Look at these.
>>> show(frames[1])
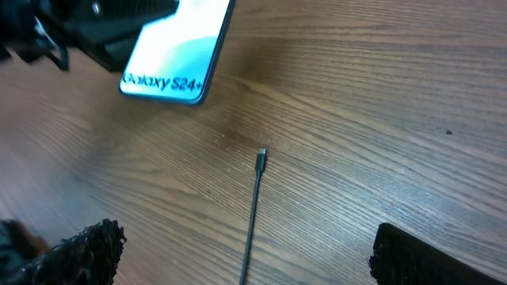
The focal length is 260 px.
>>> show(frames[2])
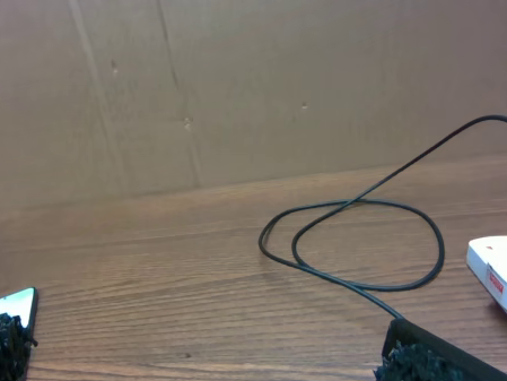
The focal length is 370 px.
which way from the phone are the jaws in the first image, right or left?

Right.

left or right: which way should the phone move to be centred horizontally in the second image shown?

Right.

